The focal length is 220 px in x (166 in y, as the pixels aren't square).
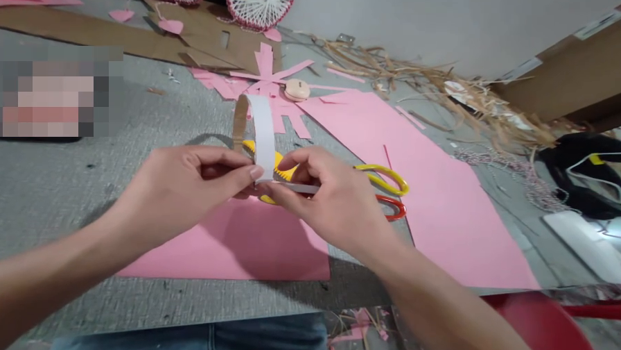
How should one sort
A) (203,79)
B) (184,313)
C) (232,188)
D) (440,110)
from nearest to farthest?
1. (232,188)
2. (184,313)
3. (203,79)
4. (440,110)

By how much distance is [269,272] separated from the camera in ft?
0.76

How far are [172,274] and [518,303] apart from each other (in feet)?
3.96

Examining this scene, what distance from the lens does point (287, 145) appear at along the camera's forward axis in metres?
0.35

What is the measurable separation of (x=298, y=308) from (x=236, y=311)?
62mm

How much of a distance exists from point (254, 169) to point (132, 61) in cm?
36.7

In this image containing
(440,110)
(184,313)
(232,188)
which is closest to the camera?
(232,188)

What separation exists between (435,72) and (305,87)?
624 millimetres

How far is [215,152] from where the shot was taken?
0.16m

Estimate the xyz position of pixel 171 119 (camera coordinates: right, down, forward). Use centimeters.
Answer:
(-19.8, -10.5, 28.5)

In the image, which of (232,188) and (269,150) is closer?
(232,188)

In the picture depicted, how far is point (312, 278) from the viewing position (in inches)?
9.69

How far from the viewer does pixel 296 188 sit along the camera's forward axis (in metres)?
0.20

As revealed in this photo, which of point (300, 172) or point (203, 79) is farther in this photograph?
point (203, 79)

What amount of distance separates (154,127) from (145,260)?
0.22 m

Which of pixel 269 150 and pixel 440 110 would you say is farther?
pixel 440 110

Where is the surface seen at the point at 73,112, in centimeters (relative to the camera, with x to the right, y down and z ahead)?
(-29.8, -10.6, 23.4)

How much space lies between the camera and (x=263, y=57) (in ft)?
1.51

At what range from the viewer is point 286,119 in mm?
381

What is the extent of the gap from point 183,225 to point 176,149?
72 millimetres

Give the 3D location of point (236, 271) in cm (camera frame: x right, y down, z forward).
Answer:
(-7.5, 13.0, 21.6)

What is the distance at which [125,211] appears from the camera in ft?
0.39

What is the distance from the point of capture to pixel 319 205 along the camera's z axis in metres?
0.18
